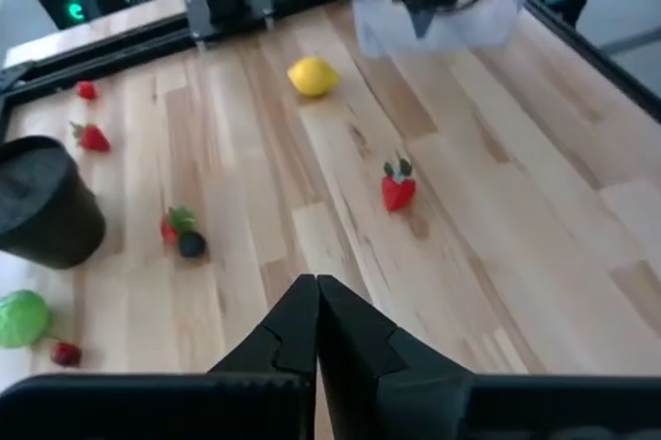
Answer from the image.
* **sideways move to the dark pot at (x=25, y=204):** 24.7 cm to the left.
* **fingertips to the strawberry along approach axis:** 25.4 cm.
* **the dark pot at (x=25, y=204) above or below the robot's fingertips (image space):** Above.
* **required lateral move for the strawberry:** Right.
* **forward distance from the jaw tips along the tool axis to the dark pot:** 24.7 cm.
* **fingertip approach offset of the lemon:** 38.8 cm.
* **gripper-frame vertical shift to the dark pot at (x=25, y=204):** 4.9 cm down.
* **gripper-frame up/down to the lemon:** 6.0 cm up.
